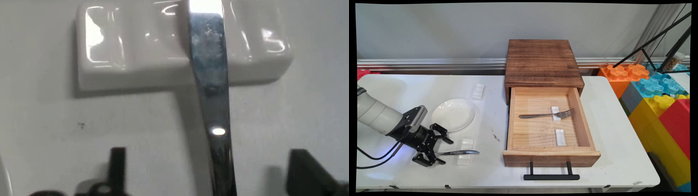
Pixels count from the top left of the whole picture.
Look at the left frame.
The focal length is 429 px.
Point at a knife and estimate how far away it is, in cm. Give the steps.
Location: (214, 86)
Edge pixels: (196, 79), (227, 76)
Size in the image = √((227 - 196)² + (79 - 76)²) = 31 px
True size ≈ 1.5 cm
Distance = focal length · true size / size in the image = 429 · 1.5 / 31 = 20.8 cm
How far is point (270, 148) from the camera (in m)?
0.213
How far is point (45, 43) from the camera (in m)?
0.229
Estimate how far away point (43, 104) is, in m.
0.218
